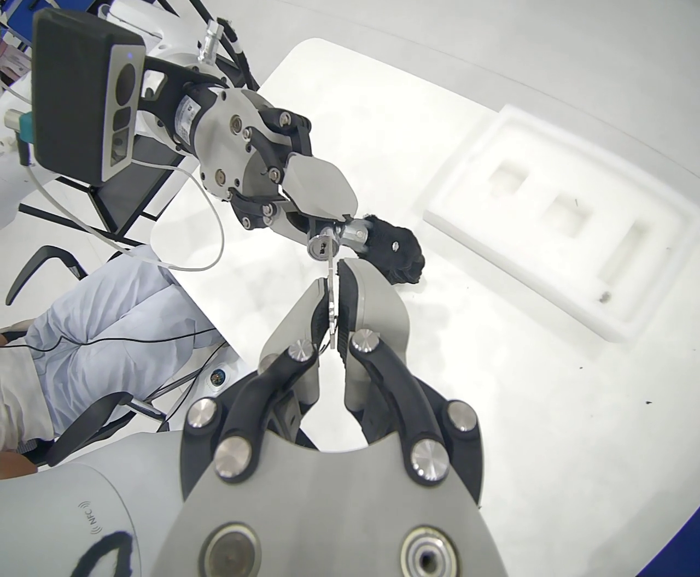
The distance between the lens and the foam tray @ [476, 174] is 37.8 cm.
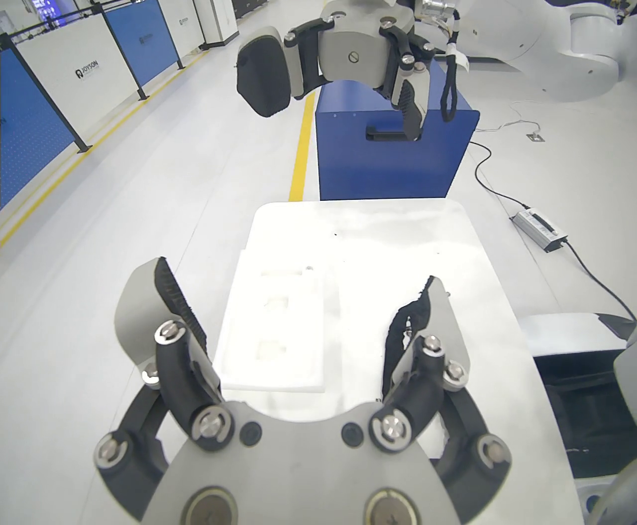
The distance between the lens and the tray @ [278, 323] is 46.7 cm.
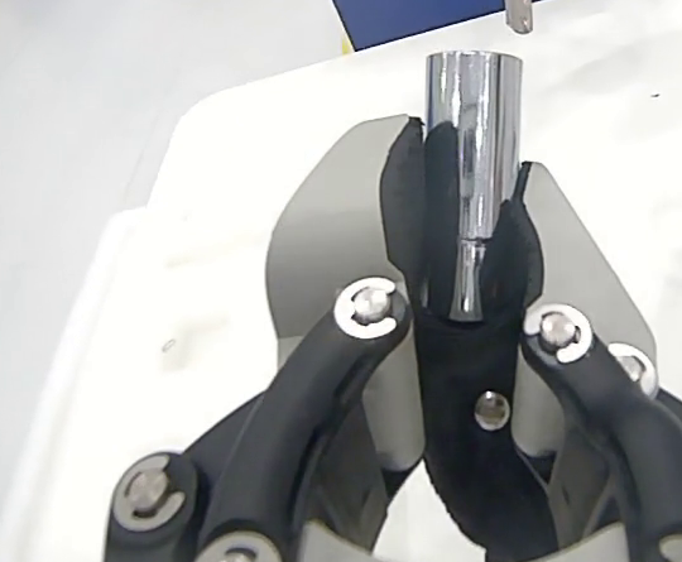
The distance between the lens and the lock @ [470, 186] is 10.9 cm.
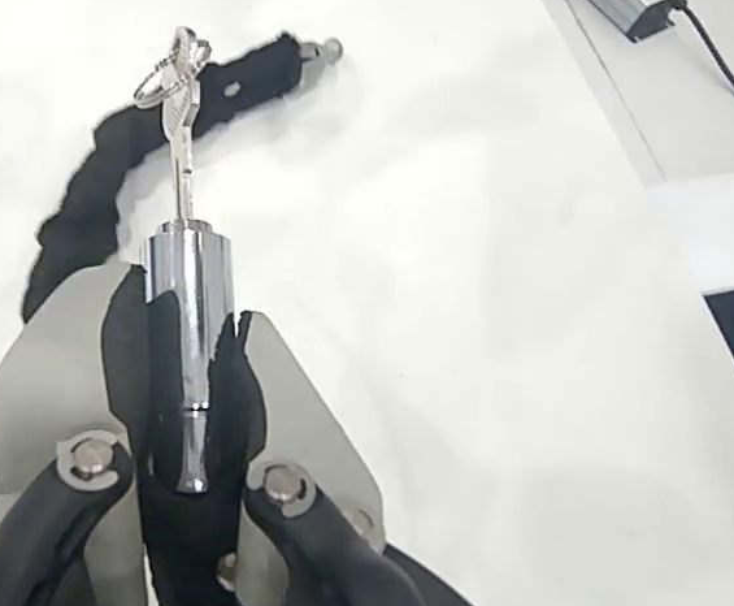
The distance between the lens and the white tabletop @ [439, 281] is 25.9 cm.
